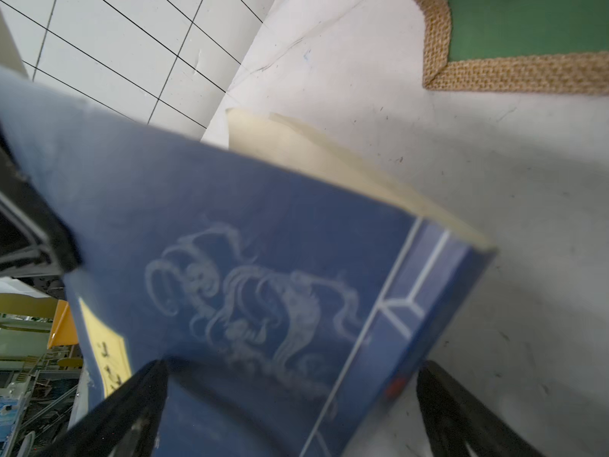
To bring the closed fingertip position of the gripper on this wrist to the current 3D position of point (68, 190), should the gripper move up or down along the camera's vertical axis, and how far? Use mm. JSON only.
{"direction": "up", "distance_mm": 62}

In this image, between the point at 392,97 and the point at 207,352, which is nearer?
the point at 207,352

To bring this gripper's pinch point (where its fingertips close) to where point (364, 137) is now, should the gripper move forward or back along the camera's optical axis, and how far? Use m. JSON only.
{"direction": "forward", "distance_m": 0.084}

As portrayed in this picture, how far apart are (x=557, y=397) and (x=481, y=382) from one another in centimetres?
2.0

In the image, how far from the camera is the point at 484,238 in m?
0.11

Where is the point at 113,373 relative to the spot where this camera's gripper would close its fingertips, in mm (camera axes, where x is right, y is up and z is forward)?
(-76, -6, 8)

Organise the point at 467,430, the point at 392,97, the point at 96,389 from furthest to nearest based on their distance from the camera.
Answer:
the point at 392,97, the point at 96,389, the point at 467,430

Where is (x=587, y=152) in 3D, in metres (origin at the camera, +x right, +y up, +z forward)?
(0.102, 0.026, 0.098)

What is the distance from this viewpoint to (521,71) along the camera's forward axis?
116 mm

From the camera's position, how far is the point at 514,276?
100 millimetres

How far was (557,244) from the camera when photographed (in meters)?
0.10

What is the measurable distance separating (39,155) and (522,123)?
182mm

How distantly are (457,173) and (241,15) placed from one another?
1.742ft

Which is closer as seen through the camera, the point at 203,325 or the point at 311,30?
the point at 203,325

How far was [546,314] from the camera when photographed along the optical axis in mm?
91

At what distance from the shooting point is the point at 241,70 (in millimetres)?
464

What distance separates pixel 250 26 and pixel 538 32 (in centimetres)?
52.3

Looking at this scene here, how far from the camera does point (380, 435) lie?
0.11 metres

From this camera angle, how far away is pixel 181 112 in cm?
51.8

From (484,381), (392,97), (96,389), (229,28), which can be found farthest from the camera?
(229,28)

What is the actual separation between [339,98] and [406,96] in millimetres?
65

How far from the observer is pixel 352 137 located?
0.19 metres

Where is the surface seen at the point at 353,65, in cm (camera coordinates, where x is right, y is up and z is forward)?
(4.0, 12.6, 21.5)

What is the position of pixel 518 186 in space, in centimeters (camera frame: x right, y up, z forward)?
(8.7, 1.6, 10.9)

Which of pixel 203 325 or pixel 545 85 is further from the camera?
pixel 545 85

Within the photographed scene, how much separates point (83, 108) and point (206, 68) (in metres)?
0.52

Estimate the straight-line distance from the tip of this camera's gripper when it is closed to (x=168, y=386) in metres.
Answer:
0.05
